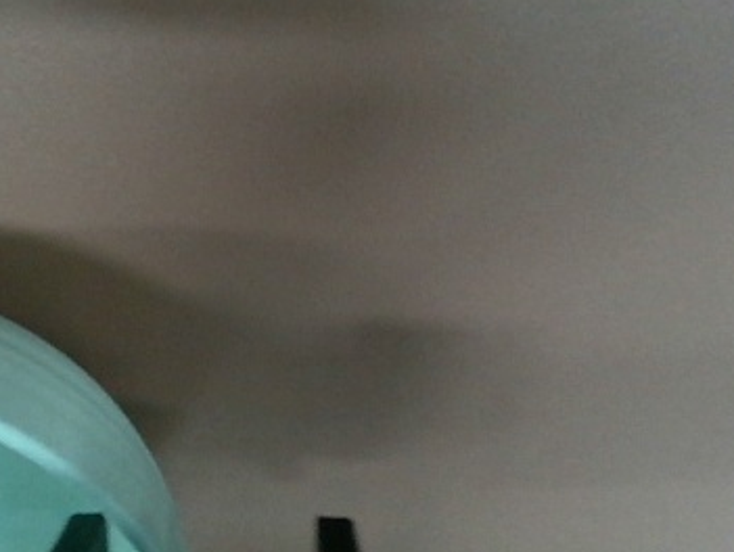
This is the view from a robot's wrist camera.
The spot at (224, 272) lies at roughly 16.9 cm from the camera.
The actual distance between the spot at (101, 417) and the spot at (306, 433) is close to 6.6 cm.
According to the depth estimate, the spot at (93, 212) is 15.8 cm from the camera.
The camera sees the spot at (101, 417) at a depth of 13.7 cm.
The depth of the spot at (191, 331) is 17.5 cm.
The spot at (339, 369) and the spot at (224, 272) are 3.6 cm apart.
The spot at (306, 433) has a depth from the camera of 19.4 cm.
